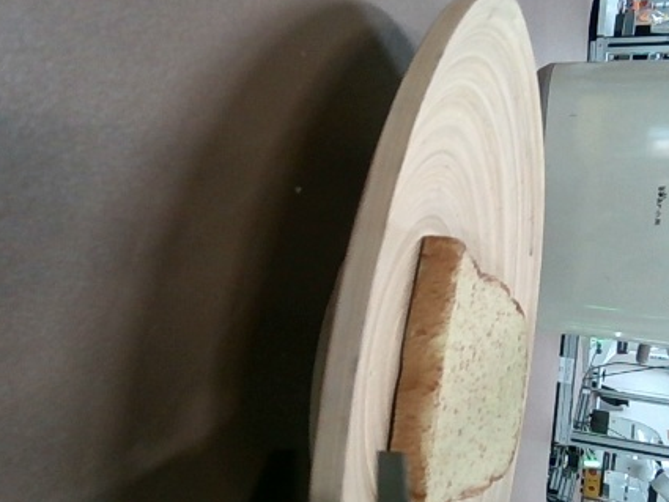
How much farther off is point (509, 161) than point (161, 35)? No need to be exact. Spell it out.
one hundred seventy-seven millimetres
How much farther off is point (513, 334) than point (84, 247)? No need to be exact. Spell it out.
two hundred ten millimetres
How much farther off is point (422, 191) than point (13, 175)? No need to be exact. Spell it out.
one hundred twenty-four millimetres
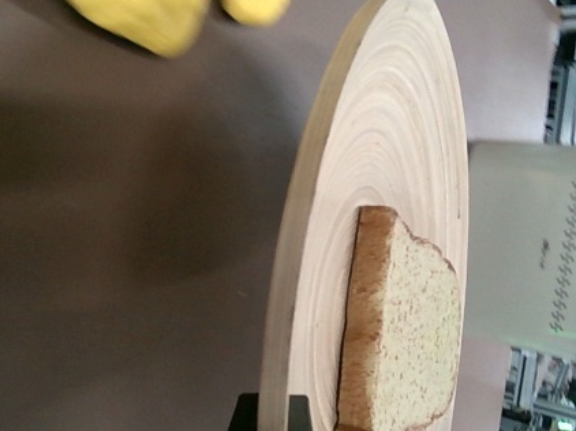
How much farther off is point (531, 295) than point (250, 145)? No need to be exact. Spell it out.
two hundred seventy-five millimetres
